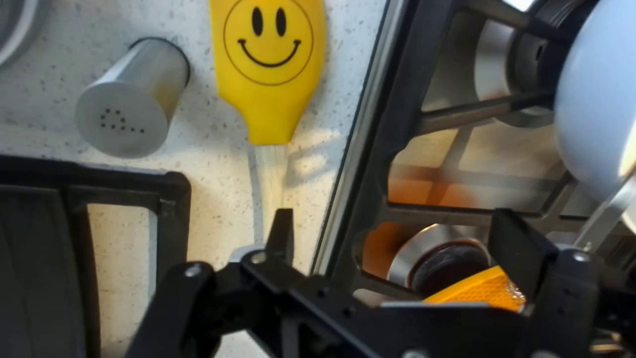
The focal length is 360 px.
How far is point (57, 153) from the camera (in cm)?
22.1
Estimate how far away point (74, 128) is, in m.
0.216
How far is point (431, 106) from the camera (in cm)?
25.5
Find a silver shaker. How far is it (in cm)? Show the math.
Location: (131, 100)
Opposite edges: (109, 69), (168, 132)
Span in the image = sqrt((168 - 109)**2 + (132 - 69)**2) = 86 px
Actual span ~ 3.4 cm
Distance from the camera = focal length * actual span / span in the image = 360 * 3.4 / 86 = 14.2 cm
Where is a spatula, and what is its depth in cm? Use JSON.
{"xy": [271, 74], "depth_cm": 20.6}
